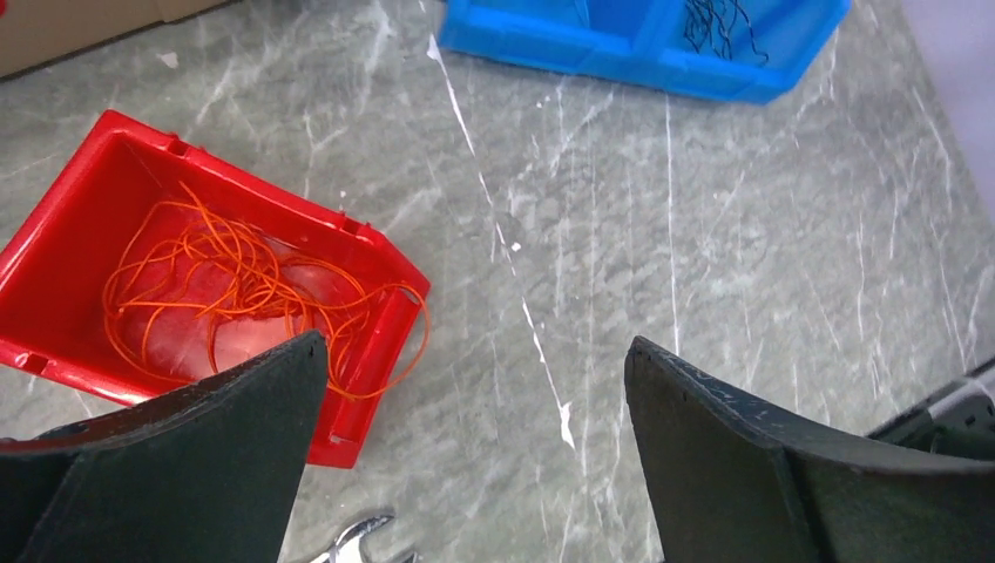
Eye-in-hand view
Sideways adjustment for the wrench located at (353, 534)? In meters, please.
Left 0.08m.

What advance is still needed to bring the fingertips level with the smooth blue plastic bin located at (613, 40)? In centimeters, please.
30cm.

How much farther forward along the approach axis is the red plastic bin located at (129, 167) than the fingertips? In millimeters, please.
122mm.

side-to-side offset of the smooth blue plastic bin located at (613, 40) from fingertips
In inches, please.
Right 4in.

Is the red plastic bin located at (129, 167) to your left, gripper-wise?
Yes.

